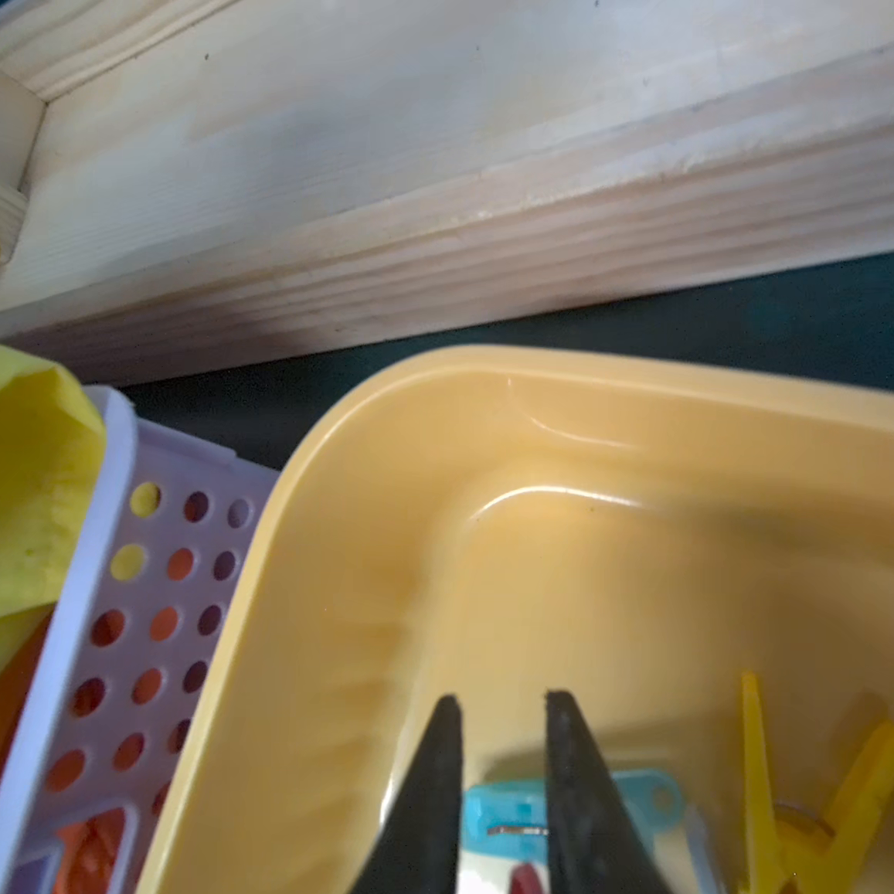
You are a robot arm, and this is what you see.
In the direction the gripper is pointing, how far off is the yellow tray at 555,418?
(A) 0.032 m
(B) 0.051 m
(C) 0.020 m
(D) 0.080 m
B
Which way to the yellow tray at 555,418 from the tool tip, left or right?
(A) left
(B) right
B
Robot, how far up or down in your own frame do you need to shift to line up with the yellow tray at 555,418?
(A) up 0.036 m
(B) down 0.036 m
A
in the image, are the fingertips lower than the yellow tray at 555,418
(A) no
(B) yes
B
